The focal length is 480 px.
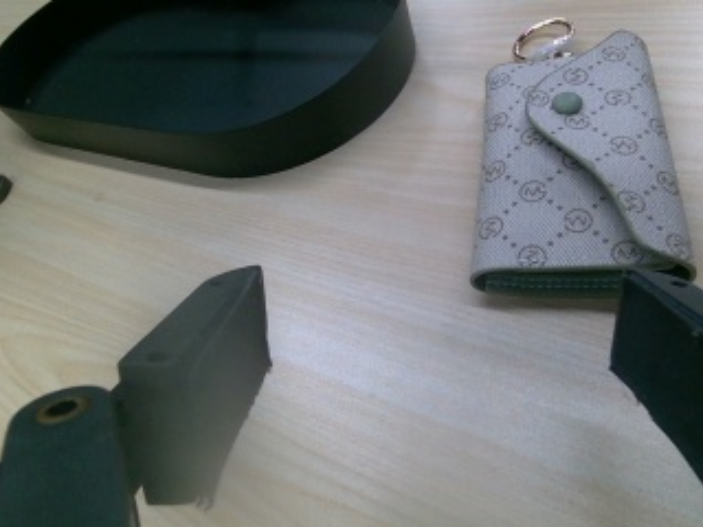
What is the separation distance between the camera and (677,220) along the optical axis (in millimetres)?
129

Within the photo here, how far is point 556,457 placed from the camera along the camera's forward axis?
0.422 feet

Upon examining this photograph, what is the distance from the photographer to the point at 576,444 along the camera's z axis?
0.129 meters

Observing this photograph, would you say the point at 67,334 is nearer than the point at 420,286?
No

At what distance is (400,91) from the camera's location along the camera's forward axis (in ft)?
0.775

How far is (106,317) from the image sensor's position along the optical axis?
215 mm

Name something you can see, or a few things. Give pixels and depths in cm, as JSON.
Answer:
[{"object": "beige monogrammed key pouch", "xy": [574, 178], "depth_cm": 14.9}]

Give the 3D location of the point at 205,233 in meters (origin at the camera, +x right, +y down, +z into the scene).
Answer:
(-0.066, -0.014, 0.224)

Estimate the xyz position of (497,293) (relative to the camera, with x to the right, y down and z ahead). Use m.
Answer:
(0.049, 0.010, 0.157)

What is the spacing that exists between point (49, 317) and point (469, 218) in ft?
0.624

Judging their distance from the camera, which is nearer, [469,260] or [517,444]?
[517,444]

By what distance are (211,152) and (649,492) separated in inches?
8.26

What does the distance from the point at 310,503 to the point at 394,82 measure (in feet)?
0.603

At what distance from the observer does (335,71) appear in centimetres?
25.7

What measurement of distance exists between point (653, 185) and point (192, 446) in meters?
0.140

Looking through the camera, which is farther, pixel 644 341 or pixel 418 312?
pixel 418 312

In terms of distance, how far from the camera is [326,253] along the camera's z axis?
0.195m

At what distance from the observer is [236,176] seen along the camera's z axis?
238 millimetres
